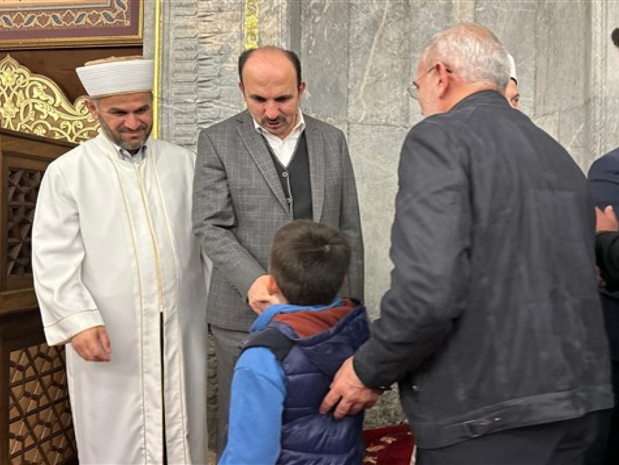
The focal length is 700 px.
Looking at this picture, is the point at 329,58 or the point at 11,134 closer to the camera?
the point at 11,134

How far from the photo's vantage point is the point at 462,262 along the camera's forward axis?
1.45m

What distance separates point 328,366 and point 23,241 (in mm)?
1881

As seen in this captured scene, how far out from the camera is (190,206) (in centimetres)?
295

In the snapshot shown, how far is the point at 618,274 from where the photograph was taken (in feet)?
6.07

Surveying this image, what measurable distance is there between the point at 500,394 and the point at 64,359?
8.37 ft

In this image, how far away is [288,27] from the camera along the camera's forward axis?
12.4ft

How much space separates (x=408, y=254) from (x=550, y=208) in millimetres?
342

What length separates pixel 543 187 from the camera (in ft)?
5.02

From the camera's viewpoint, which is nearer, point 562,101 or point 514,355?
point 514,355

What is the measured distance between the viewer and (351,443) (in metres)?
1.86

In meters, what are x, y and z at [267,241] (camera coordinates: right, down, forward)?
(-0.15, 0.03, 2.56)

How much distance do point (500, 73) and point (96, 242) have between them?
5.70 ft

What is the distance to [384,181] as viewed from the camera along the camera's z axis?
430 centimetres

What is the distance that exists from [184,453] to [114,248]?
0.87 meters

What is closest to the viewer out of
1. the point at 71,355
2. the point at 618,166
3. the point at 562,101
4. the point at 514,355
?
the point at 514,355

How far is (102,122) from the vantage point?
2.87 m

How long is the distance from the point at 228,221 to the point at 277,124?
0.40 metres

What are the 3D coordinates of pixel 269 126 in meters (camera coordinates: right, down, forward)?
(-0.15, -0.40, 2.60)

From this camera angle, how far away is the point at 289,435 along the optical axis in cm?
175

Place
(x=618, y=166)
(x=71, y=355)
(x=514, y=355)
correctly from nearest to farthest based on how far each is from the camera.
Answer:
(x=514, y=355), (x=618, y=166), (x=71, y=355)

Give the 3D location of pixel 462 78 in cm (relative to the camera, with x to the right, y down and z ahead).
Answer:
(36, -37, 166)

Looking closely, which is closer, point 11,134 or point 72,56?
point 11,134
